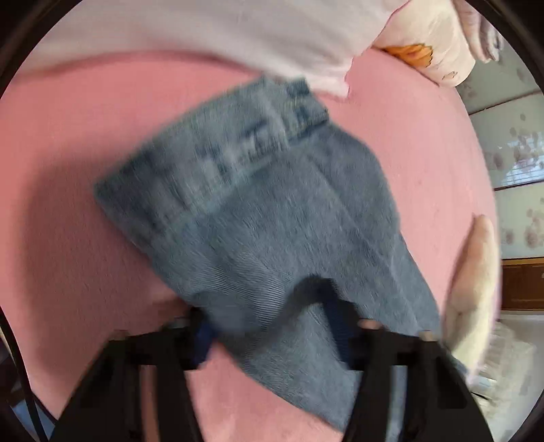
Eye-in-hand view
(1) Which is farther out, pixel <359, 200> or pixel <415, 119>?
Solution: Pixel <415, 119>
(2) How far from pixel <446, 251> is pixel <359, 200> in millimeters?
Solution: 244 mm
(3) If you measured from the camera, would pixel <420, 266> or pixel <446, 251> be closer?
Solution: Pixel <420, 266>
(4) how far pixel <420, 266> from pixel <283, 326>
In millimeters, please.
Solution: 192 mm
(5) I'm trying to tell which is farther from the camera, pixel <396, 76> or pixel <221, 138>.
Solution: Pixel <396, 76>
